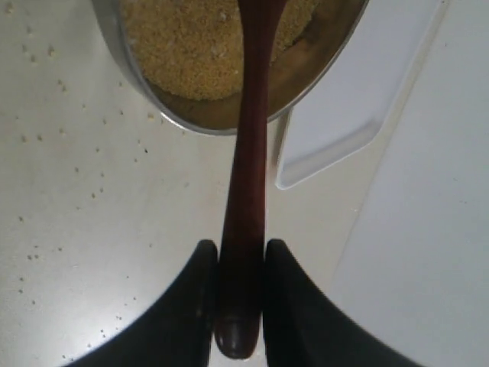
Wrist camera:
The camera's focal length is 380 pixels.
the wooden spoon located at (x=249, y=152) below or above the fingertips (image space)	above
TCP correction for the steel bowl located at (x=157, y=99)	3.0 centimeters left; 4.7 centimeters up
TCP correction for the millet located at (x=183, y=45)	2.4 centimeters left; 6.4 centimeters up
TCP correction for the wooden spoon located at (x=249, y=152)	0.3 centimeters right; 3.7 centimeters up
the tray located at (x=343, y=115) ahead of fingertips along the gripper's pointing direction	28.9 centimeters
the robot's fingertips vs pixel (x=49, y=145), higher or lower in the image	lower
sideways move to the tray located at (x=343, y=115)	11.0 centimeters right
